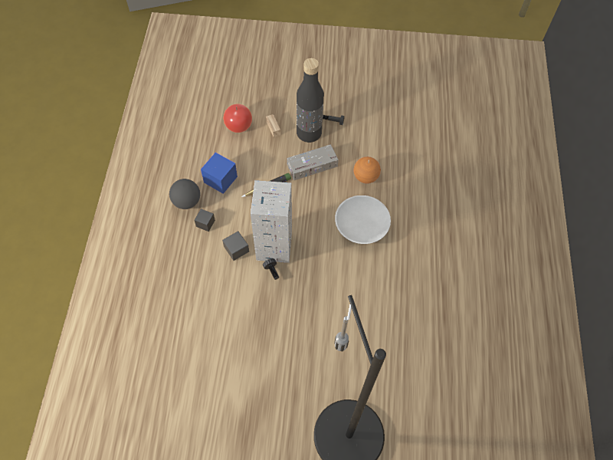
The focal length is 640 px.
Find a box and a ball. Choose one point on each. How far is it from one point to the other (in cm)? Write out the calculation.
Box: at (312, 162), depth ≈ 143.3 cm
Ball: at (185, 194), depth ≈ 135.1 cm
Offset across the image ≈ 28.2 cm
Depth offset = 143.3 - 135.1 = 8.2 cm
Straight-line distance = √(offset across the image² + depth offset²) = √(28.2² + 8.2²) = 29.4 cm
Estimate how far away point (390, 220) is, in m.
1.368
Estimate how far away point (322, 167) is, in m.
1.441
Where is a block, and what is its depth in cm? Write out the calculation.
Pixel: (219, 172)
Edge pixels: (204, 164), (233, 180)
Size in pixels = √((233 - 204)² + (180 - 164)²) = 33 px
True size ≈ 7.3 cm
Depth = focal length · true size / size in pixels = 640 · 7.3 / 33 = 141.6 cm
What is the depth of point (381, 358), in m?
0.734
